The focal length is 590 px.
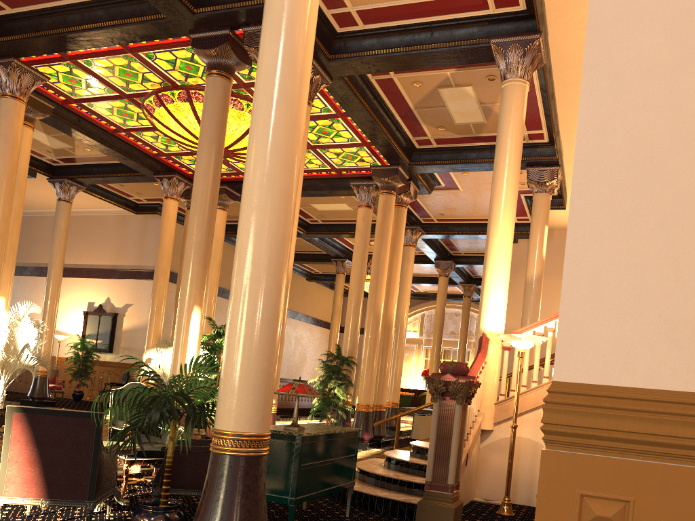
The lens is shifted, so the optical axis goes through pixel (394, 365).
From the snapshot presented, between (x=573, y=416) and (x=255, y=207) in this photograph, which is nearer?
(x=573, y=416)

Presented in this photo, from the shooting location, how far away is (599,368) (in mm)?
1707

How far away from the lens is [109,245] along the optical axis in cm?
1932

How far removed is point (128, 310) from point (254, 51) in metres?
13.1

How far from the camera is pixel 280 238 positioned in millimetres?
3751

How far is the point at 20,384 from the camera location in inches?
792

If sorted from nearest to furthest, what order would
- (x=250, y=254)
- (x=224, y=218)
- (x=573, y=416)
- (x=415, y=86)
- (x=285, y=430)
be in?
1. (x=573, y=416)
2. (x=250, y=254)
3. (x=285, y=430)
4. (x=415, y=86)
5. (x=224, y=218)

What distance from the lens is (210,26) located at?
794 centimetres

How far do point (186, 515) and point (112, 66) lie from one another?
834cm

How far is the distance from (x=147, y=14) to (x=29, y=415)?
638cm

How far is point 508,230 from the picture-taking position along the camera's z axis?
24.7 feet

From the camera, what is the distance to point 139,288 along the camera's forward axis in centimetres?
1879

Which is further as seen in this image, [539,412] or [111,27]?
[111,27]

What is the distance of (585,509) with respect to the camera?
1.68m

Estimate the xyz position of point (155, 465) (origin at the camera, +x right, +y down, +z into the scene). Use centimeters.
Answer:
(-241, 101, 599)

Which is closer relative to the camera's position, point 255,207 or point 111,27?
point 255,207

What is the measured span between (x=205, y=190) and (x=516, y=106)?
14.0 feet

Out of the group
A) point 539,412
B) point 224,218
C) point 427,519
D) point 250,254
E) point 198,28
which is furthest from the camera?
point 224,218

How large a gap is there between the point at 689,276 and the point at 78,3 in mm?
9645

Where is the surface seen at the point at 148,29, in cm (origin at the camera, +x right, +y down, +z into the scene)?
(-345, -463, 813)

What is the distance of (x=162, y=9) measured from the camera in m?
7.66

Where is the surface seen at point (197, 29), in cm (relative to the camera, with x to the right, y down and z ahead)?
(-273, -457, 803)

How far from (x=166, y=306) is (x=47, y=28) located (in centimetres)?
1074
